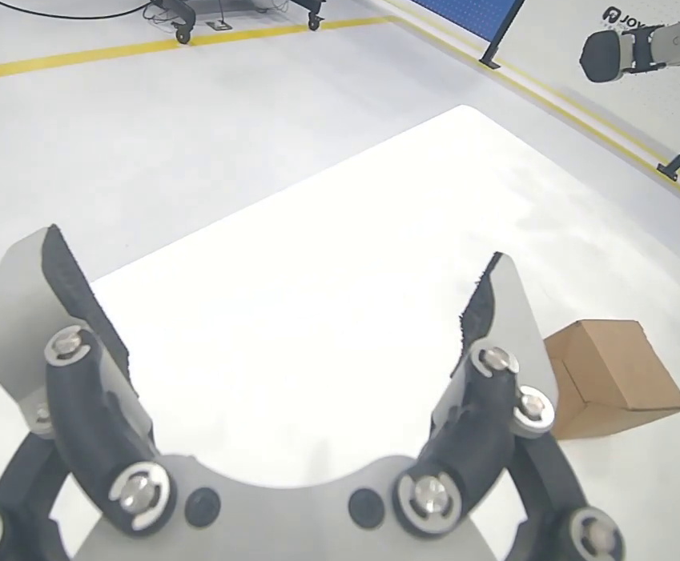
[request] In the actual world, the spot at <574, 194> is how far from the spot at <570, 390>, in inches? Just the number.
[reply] 17.8
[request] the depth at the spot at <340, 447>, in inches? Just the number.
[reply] 11.7
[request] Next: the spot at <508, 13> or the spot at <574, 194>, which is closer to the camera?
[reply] spot at <574, 194>
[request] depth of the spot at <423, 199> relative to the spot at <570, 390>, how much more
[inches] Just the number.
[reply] 6.3
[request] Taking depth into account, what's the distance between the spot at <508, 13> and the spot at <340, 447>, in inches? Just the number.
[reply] 131.9
